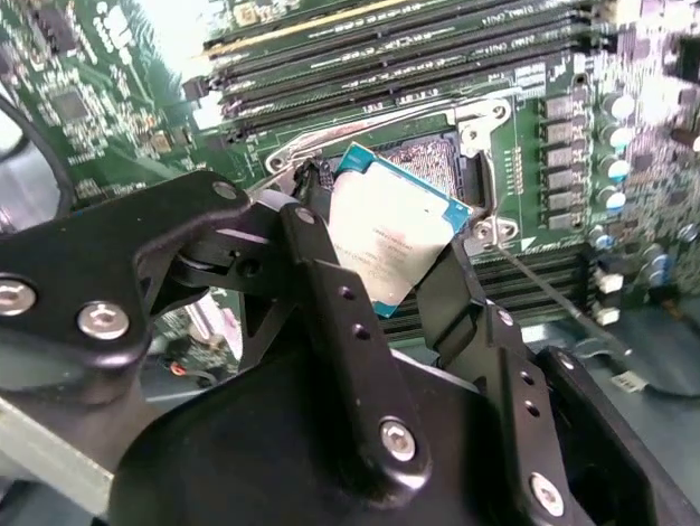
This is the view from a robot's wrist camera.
deeper object, the spot at (275, 100) vs the cpu located at (391, 233)	the spot at (275, 100)
estimated depth of the spot at (612, 128)	18 centimeters
the spot at (451, 44) depth from viewpoint	16 centimeters
the cpu located at (391, 233) ↔ the spot at (268, 17) distance	9 centimeters
the spot at (596, 363) z distance from camera	22 centimeters
depth to the spot at (206, 186)	10 centimeters
nearest to cam (the spot at (268, 17)|the spot at (352, 394))	the spot at (352, 394)
